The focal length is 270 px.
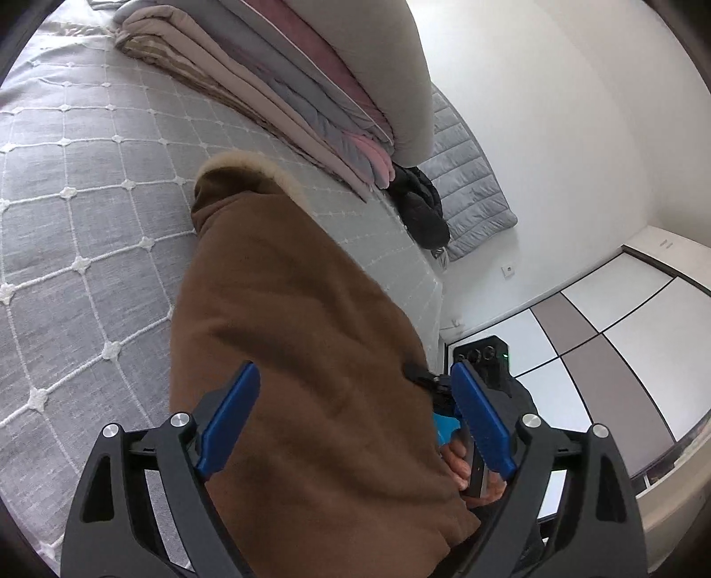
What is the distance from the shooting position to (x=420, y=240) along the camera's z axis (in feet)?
4.343

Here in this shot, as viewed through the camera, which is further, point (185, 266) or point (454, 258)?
point (454, 258)

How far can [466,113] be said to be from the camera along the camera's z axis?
1582 mm

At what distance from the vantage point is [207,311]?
16.2cm

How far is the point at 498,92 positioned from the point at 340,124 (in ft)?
5.685

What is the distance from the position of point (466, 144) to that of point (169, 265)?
6.552 feet

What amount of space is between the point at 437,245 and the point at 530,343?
0.988 meters

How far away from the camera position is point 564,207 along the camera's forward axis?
1.562 meters

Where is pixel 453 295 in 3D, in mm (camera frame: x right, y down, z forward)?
(781, 31, 2061)

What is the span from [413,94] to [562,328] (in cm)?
168.5

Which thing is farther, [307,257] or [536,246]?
[536,246]

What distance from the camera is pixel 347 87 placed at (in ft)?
1.719

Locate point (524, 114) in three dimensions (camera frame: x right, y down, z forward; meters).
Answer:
(1.266, -1.313, 1.422)

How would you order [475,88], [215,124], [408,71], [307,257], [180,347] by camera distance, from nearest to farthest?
[180,347] → [307,257] → [215,124] → [408,71] → [475,88]

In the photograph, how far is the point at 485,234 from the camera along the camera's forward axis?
175.6cm

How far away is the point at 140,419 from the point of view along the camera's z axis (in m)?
0.132

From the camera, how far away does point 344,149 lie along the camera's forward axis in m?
0.679

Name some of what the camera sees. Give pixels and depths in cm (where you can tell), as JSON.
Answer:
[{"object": "cream fur collar", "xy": [249, 162]}, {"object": "black garment", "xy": [422, 208], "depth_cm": 125.0}, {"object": "wardrobe", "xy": [599, 329]}, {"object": "large brown coat", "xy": [289, 320]}, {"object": "grey quilted bed", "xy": [80, 200]}]
